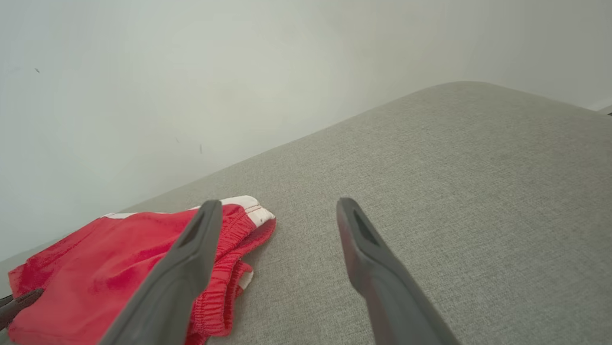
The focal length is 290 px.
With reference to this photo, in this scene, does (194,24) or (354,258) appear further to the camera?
(194,24)

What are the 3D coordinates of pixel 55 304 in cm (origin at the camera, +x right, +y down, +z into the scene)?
(-23.8, 12.4, 24.5)

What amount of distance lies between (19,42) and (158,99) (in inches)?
9.28

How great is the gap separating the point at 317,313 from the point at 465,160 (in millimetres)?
189

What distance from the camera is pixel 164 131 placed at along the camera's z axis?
566 mm

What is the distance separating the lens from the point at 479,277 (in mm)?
170

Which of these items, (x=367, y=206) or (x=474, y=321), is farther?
(x=367, y=206)

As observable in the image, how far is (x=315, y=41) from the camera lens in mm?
545

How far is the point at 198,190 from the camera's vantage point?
0.397m

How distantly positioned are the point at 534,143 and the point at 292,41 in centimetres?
41.2

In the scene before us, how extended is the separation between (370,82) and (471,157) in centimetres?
36.1

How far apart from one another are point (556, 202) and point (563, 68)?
61.7 centimetres

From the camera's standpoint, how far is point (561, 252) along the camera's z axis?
0.169 m

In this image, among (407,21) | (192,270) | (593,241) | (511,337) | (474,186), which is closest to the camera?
(192,270)

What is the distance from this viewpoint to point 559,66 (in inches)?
24.82

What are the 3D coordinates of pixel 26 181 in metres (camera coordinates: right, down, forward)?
(-0.580, 0.016, 0.558)

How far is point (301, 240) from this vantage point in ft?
0.780

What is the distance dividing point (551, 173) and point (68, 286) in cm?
43.5

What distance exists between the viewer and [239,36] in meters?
0.522

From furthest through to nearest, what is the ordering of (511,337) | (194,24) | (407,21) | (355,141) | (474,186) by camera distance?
(407,21), (194,24), (355,141), (474,186), (511,337)

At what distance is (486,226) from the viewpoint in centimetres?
19.9

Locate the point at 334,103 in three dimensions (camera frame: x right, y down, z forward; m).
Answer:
(0.056, -0.136, 0.596)

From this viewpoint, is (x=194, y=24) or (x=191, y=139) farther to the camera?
(x=191, y=139)
